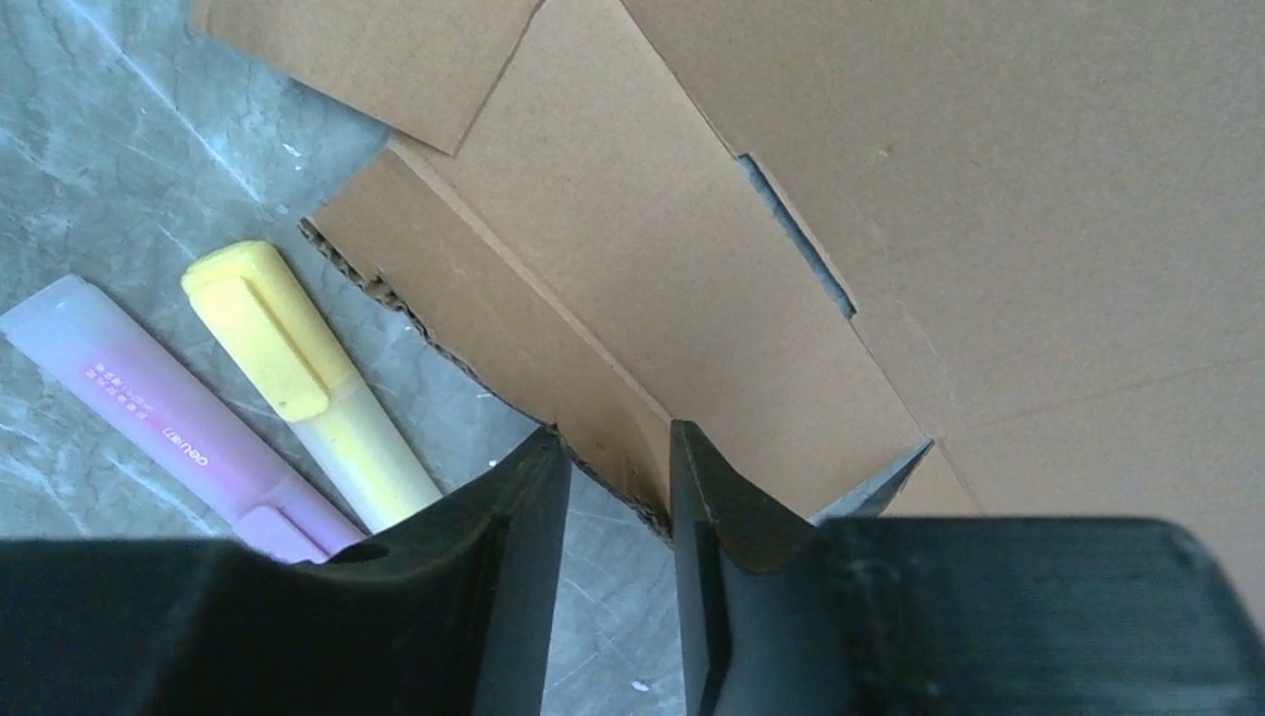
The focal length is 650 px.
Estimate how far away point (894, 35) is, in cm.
16.1
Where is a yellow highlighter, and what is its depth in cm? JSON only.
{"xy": [252, 305], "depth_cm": 15.5}
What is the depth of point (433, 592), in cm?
5.6
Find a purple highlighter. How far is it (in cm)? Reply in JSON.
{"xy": [67, 327], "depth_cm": 15.5}
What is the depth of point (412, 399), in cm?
19.0
